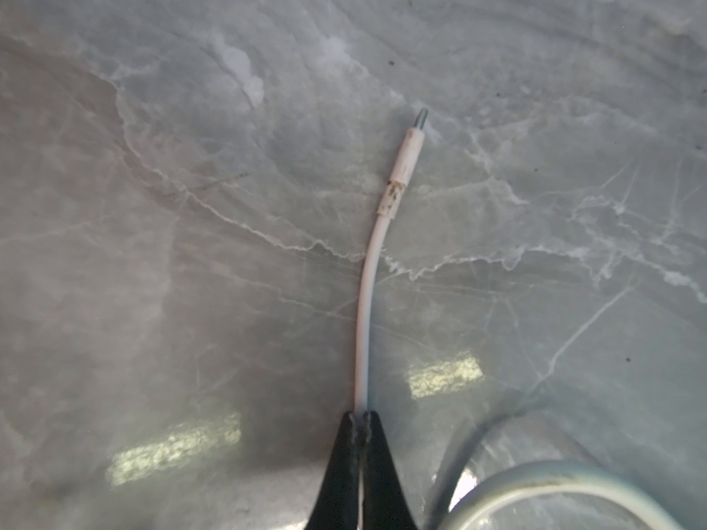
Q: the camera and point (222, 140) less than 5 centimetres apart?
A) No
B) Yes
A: A) No
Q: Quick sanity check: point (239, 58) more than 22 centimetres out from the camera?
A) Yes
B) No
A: B) No
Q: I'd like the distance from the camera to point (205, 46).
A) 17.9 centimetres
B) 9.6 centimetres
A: B) 9.6 centimetres
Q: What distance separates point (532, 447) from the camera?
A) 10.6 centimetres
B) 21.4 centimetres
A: A) 10.6 centimetres
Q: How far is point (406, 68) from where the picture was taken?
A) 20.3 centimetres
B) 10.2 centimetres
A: B) 10.2 centimetres
